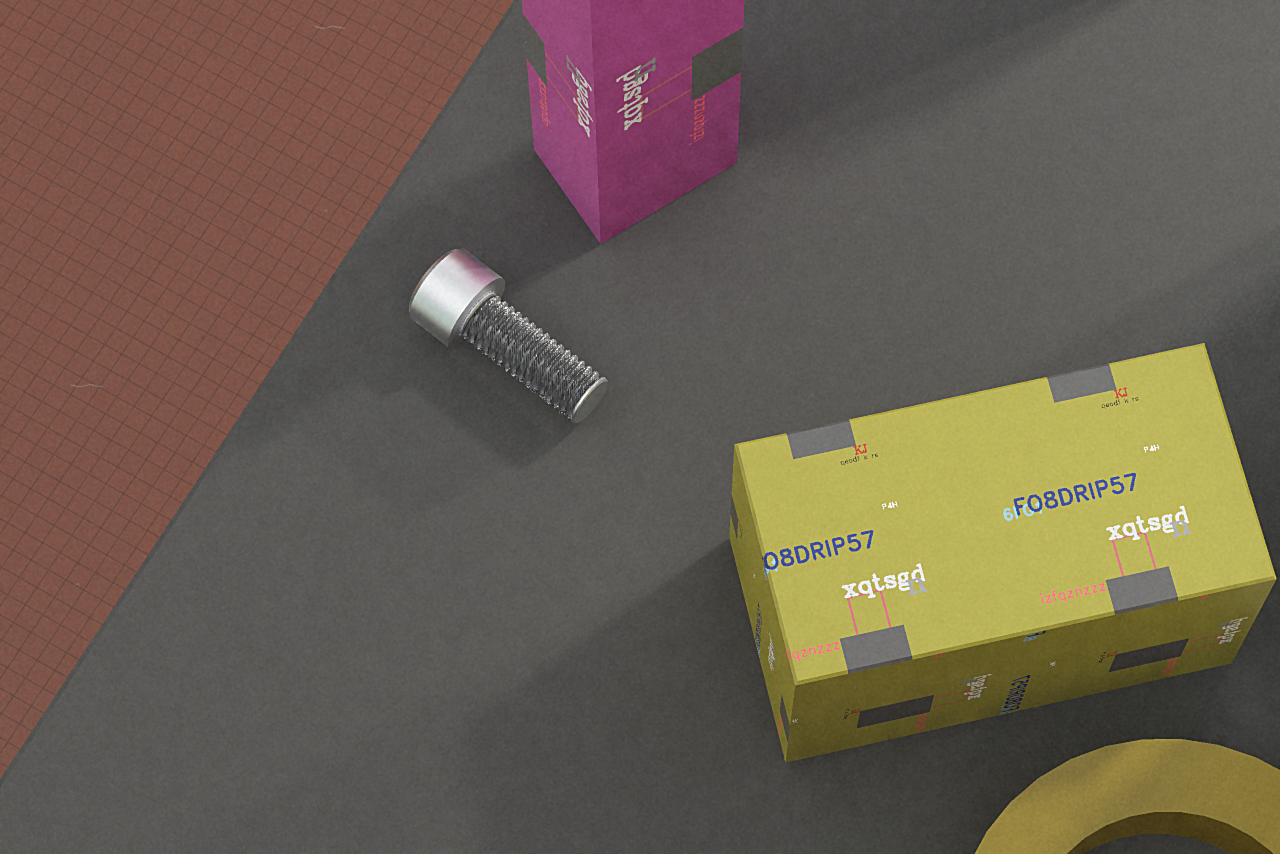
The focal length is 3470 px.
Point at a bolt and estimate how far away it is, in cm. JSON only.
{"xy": [501, 333], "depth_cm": 96.8}
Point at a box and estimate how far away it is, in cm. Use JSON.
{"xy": [996, 551], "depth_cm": 88.4}
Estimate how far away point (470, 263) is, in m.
0.971
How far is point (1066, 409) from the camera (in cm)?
89.7
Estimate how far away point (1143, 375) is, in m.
0.900
